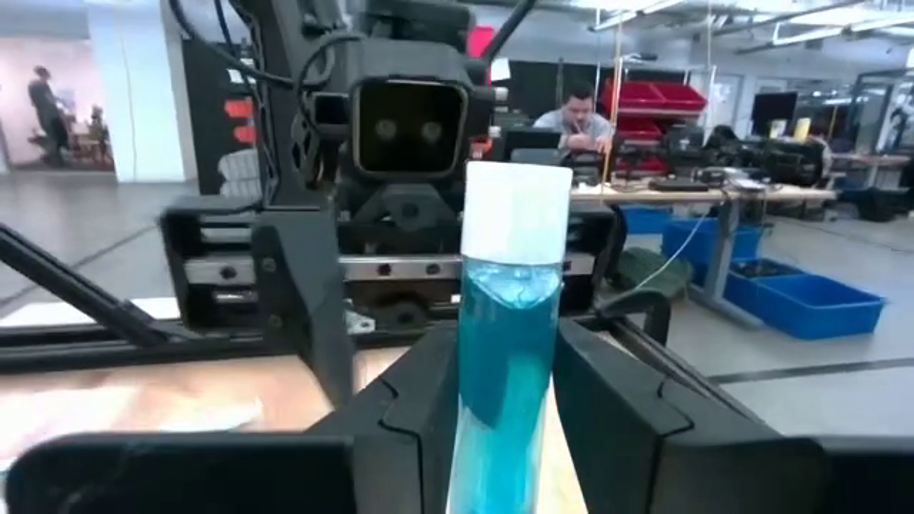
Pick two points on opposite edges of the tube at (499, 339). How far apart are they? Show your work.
Real size ≈ 2.0 cm
Endpoints: (458, 336), (553, 343)
Apparent size = sqrt((553 - 458)^2 + (343 - 336)^2) = 95 px
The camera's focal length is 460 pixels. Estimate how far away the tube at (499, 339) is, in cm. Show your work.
Depth = focal length * real size / apparent size = 460 * 2.0 / 95 = 9.7 cm
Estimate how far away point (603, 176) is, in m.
2.311
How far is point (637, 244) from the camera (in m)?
3.418
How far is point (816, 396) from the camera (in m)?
1.931
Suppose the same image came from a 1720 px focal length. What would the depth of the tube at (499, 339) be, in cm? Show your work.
Depth = focal length * real size / apparent size = 1720 * 2.0 / 95 = 36.2 cm
